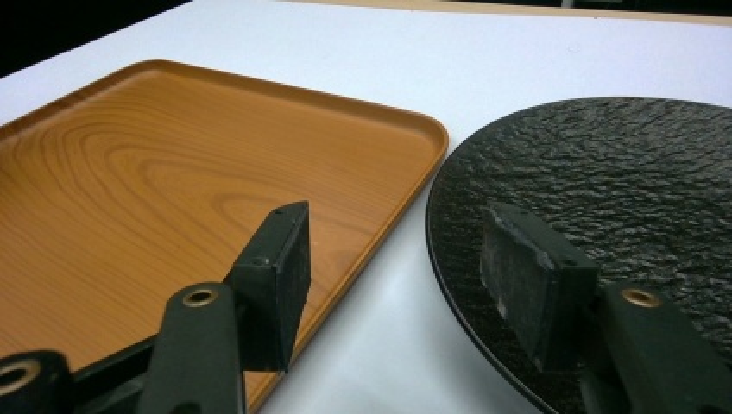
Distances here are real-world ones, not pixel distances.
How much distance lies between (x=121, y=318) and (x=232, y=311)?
16.0 cm

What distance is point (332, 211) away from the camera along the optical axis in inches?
8.59

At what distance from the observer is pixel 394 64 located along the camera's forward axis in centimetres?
35.6

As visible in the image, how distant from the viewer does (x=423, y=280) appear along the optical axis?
18.0cm

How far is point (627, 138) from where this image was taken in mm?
213

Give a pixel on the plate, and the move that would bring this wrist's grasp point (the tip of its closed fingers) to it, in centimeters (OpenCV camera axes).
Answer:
(605, 173), offset (12.1, -2.4, 8.9)

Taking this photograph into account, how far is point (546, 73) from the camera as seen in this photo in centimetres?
30.8

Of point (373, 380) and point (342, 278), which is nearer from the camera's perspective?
point (373, 380)

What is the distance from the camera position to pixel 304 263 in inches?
3.64

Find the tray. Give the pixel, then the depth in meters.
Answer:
[173, 173], 0.270 meters

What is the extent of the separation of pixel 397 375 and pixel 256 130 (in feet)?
0.718

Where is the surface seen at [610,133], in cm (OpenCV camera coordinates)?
(14.3, -4.2, 21.7)

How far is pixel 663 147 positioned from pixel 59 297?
33.9cm

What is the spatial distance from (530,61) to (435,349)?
27.8 cm

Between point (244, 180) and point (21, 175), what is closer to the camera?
point (244, 180)

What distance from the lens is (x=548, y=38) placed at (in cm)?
35.1

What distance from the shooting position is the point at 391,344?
16.0 cm

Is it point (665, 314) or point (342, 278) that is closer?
point (665, 314)

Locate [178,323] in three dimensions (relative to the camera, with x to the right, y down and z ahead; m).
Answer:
(-0.030, 0.019, 0.061)
